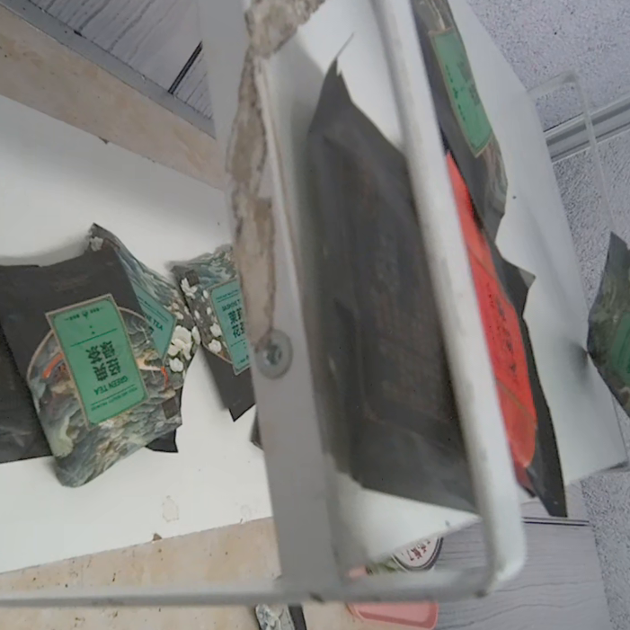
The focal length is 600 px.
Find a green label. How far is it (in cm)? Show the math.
Pixel: (91, 332)
Edge pixels: (80, 305), (122, 413)
Span in pixels = sqrt((122 - 80)**2 + (413 - 305)**2) = 116 px
Physical span ~ 4.9 cm
Depth = focal length * physical span / span in pixels = 600 * 4.9 / 116 = 25.3 cm
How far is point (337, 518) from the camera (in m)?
0.093
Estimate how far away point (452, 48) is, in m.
0.192
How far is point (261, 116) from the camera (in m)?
0.105
